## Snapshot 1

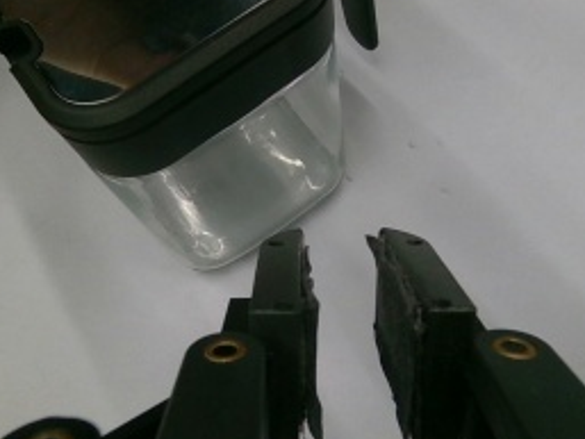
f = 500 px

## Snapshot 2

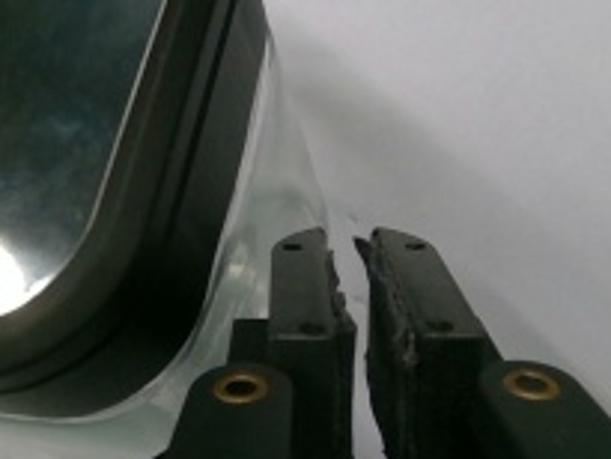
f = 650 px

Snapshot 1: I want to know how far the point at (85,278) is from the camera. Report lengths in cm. 18.1
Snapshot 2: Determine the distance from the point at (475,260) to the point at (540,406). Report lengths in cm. 8.5
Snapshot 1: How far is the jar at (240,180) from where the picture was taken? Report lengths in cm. 13.8
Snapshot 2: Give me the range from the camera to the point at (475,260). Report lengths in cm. 14.8
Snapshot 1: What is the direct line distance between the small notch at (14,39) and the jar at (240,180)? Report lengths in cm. 6.2
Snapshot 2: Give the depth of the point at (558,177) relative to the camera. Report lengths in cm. 15.4
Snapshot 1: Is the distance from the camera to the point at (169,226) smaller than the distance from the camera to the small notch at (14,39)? no
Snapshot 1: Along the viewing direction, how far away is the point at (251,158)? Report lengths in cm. 13.4
